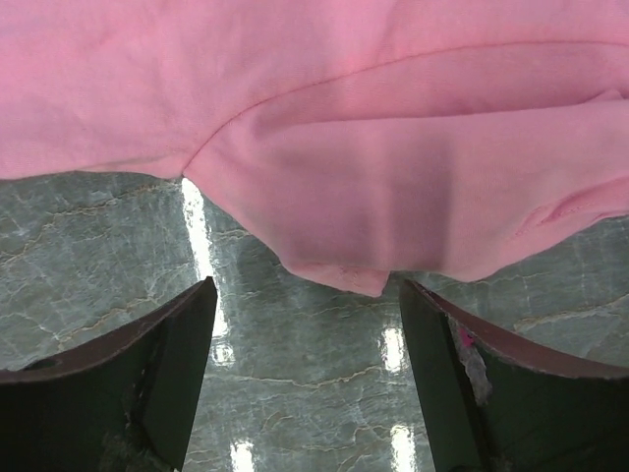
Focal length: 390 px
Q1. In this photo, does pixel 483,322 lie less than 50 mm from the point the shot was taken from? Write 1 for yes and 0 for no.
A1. 0

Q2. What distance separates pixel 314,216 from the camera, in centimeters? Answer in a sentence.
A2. Pixel 314,216 sits 16 cm from the camera.

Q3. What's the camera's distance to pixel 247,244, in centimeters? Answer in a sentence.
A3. The camera sees pixel 247,244 at a depth of 17 cm.

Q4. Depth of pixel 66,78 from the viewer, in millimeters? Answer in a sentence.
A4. Seen from the camera, pixel 66,78 lies at a depth of 156 mm.

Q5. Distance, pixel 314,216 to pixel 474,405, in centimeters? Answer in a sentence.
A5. The estimated distance from pixel 474,405 to pixel 314,216 is 9 cm.

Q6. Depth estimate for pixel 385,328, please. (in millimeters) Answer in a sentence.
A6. From where the picture was taken, pixel 385,328 is about 178 mm away.

